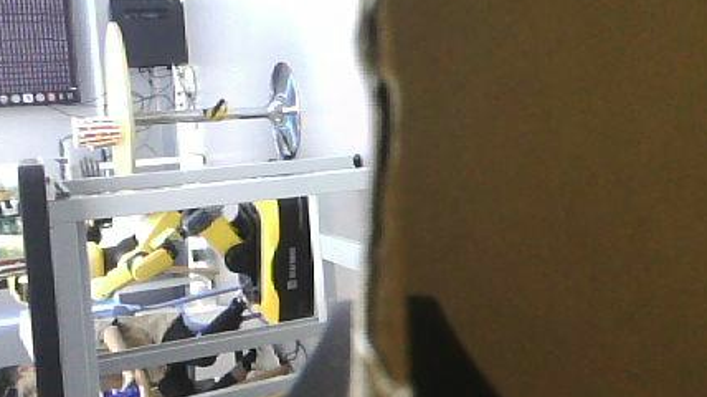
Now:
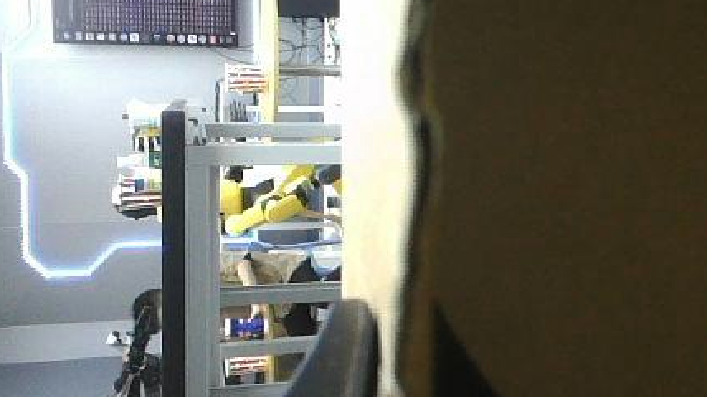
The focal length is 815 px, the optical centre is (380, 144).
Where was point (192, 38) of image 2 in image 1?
[28, 97]
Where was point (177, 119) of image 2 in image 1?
[35, 174]
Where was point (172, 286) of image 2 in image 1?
[47, 357]
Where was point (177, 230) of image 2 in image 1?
[46, 294]
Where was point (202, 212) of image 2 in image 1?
[72, 272]
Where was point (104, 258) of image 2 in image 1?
out of view
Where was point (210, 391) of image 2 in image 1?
out of view
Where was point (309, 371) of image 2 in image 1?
on the gripper
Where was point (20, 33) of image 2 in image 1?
out of view
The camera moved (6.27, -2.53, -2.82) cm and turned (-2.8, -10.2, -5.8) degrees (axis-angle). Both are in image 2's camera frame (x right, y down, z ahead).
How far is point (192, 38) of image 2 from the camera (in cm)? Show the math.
In image 1: (28, 97)
Lens distortion: small
Without the rotation = (28, 97) rotated by (2.8, 10.2, 5.8) degrees = (196, 34)
Parallax in x = 196 − 192 = 4 px, too small to triangulate
Depth ≈ 605.5 cm
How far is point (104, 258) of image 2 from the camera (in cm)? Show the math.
In image 1: out of view, so can't triangulate
Depth ≈ 622.0 cm
